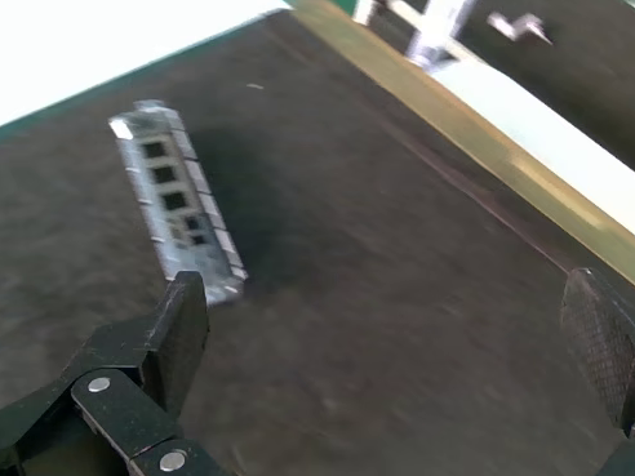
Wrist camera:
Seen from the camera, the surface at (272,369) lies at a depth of 29.1 cm.
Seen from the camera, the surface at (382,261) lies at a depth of 34.2 cm.
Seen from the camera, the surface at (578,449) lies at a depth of 30.2 cm.
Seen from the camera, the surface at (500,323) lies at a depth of 33.6 cm.
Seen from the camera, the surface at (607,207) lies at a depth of 47.4 cm.
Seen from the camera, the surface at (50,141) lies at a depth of 33.1 cm.
